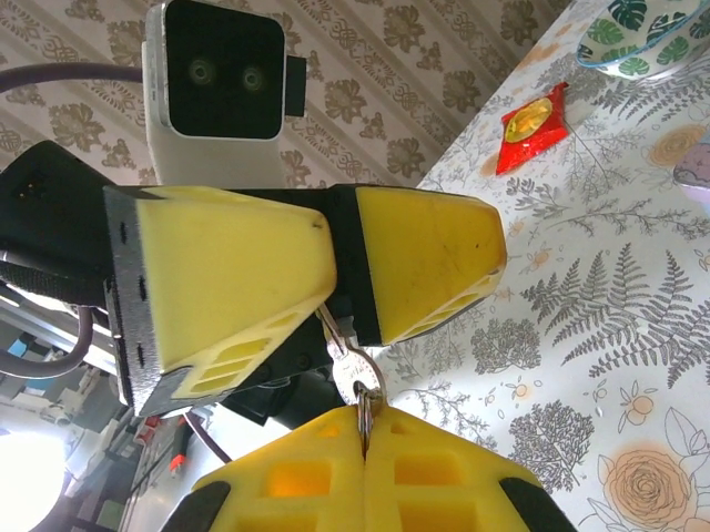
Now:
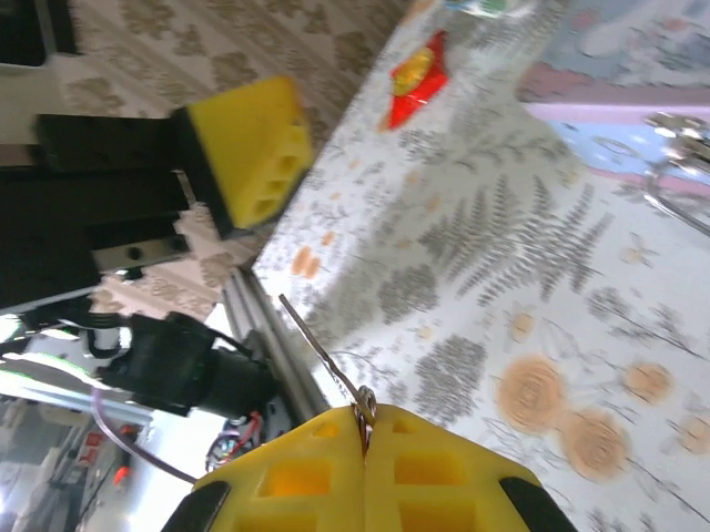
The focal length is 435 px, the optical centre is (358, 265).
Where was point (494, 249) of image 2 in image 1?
[611, 320]
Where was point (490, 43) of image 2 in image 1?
[620, 103]
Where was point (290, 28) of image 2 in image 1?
[404, 62]
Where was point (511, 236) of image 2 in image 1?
[634, 310]
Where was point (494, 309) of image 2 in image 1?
[607, 384]
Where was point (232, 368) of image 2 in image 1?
[310, 385]
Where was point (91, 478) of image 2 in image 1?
[145, 457]
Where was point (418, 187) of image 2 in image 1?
[525, 239]
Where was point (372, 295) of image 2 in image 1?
[464, 340]
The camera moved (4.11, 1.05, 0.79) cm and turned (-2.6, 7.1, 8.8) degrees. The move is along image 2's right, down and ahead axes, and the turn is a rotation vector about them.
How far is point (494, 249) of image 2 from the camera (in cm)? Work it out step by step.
Match in image 1: (611, 320)
Lens distortion: small
Corrected for the turn = (611, 320) rotated by (2.6, -7.1, -8.8) degrees = (547, 265)
Parallax in x = 547 - 494 = 53 px
Pixels from centre = 547 - 358 = 189 px
Depth = (focal length × move right - pixels from centre × move ahead) / parallax = (435 × 4.11 - 189 × 0.79) / 53 = (1787.85 - 149.31) / 53 = 1638.54 / 53 = 30.9 cm
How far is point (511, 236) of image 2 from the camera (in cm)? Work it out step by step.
Match in image 1: (634, 310)
Lens distortion: small
Corrected for the turn = (634, 310) rotated by (2.6, -7.1, -8.8) degrees = (565, 252)
Parallax in x = 565 - 511 = 54 px
Pixels from centre = 565 - 358 = 207 px
Depth = (focal length × move right - pixels from centre × move ahead) / parallax = (435 × 4.11 - 207 × 0.79) / 54 = (1787.85 - 163.53) / 54 = 1624.32 / 54 = 30.1 cm
